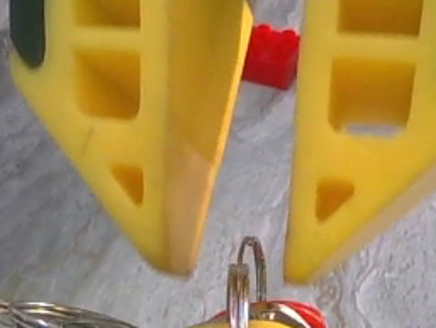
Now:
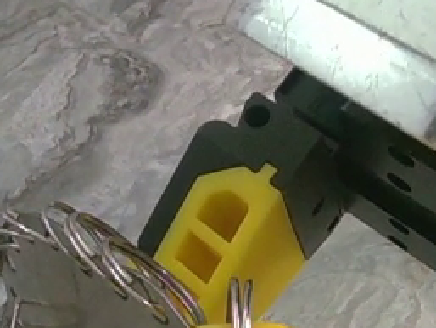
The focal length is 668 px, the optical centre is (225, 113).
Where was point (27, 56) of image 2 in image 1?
out of view
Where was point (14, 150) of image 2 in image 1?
out of view
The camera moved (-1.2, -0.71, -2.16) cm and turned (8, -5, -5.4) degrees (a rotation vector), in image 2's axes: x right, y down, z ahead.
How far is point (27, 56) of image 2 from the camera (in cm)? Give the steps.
Match in image 1: out of view, so can't triangulate
Depth by eye ≈ 58.5 cm
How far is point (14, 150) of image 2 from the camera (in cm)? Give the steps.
Match in image 1: out of view, so can't triangulate
Depth by eye ≈ 46.4 cm
